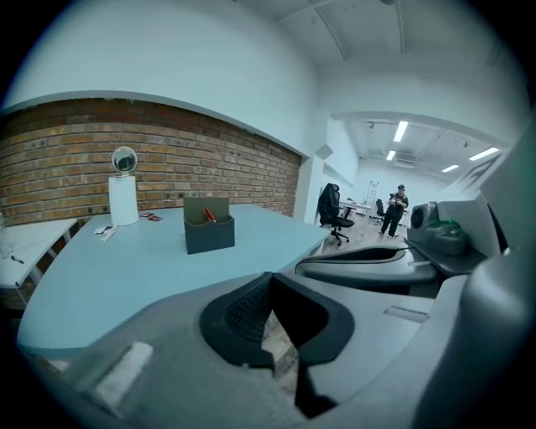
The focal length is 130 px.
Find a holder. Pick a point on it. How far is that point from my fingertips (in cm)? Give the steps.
Where the fingertips would meet: at (278, 271), depth ≈ 11.0 cm
Holder: at (208, 228), depth ≈ 35.5 cm
Ahead = object depth − fingertip depth = 35.5 − 11.0 = 24.5 cm
Right of the fingertips ≈ -18.8 cm
Down from the fingertips ≈ -0.8 cm
Straight-line distance = √(ahead² + right² + down²) = √(24.5² + (-18.8)² + (-0.8)²) = 30.9 cm
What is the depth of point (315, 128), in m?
1.493
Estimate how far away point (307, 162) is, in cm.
164.2
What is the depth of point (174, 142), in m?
0.622
